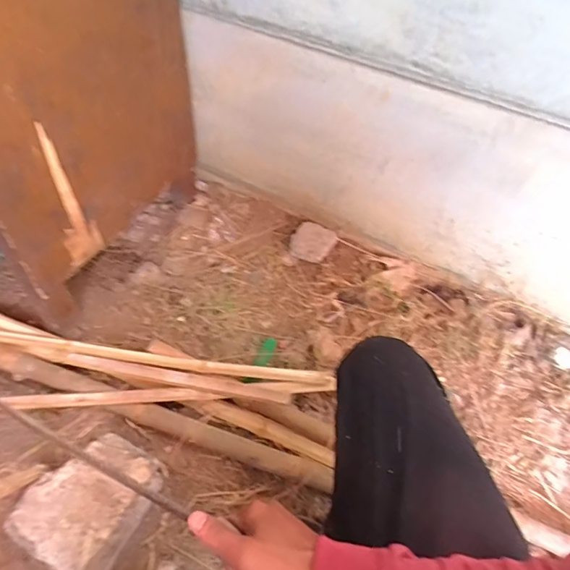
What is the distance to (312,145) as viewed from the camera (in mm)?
964

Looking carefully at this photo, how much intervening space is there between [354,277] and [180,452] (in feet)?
1.782

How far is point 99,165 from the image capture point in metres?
0.817

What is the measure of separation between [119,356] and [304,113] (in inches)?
24.82

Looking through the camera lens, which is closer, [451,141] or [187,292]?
[451,141]

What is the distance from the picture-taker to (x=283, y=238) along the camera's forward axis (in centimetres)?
108.2

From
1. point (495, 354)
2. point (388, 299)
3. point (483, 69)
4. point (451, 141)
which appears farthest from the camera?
point (388, 299)

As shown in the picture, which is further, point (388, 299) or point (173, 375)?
point (388, 299)

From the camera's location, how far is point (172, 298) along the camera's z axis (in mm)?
958

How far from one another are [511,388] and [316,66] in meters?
0.743

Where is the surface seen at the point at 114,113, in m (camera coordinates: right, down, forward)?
(-0.325, -0.326, 0.824)

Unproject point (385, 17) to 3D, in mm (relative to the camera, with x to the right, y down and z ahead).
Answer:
(167, -443, 716)

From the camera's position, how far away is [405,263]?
3.428 feet

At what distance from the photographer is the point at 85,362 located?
0.844 metres

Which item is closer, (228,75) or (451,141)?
(451,141)

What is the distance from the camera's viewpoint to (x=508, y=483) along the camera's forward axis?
789 mm

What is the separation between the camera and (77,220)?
0.803 m

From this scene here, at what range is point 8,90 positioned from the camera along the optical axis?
60.0 cm

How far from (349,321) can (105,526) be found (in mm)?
580

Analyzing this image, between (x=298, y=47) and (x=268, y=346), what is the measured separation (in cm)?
58.0

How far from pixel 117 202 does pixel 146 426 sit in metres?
0.452

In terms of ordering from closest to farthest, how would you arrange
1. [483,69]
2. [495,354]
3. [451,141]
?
[483,69] → [451,141] → [495,354]

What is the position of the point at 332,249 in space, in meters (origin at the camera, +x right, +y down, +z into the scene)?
(0.118, -0.087, 1.072)
